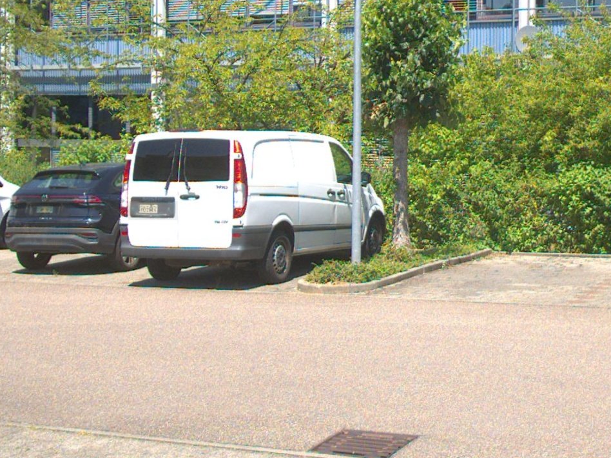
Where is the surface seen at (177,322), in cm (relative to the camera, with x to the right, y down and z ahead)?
(-126, 88, 1064)

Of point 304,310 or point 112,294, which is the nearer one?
point 304,310

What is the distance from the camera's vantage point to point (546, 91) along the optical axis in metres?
17.7

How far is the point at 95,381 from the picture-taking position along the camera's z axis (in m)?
8.25

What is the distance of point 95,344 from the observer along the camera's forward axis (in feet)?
31.5

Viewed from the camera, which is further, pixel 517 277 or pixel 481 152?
pixel 481 152

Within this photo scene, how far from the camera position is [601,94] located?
1702 centimetres

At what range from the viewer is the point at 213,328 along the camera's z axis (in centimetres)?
1026

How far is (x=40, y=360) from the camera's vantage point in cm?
908

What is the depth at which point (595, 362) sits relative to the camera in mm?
8041

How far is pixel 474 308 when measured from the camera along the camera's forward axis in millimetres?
10839

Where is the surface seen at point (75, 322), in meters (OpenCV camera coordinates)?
(-2.29, 0.89, 10.88)

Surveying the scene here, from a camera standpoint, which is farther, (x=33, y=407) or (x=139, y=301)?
(x=139, y=301)

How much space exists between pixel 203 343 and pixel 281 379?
5.75 ft

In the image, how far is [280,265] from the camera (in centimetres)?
1346

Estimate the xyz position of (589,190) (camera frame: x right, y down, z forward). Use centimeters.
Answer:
(444, -56, 1594)

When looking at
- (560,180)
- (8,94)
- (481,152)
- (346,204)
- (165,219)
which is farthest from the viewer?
(8,94)

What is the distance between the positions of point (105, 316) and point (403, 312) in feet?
10.3

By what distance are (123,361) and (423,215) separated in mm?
9136

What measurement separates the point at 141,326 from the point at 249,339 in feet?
4.48

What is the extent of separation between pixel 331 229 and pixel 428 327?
5104 mm

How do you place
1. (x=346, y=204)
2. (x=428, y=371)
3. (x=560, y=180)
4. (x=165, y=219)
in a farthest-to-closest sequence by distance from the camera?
1. (x=560, y=180)
2. (x=346, y=204)
3. (x=165, y=219)
4. (x=428, y=371)

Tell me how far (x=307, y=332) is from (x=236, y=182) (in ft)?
11.4
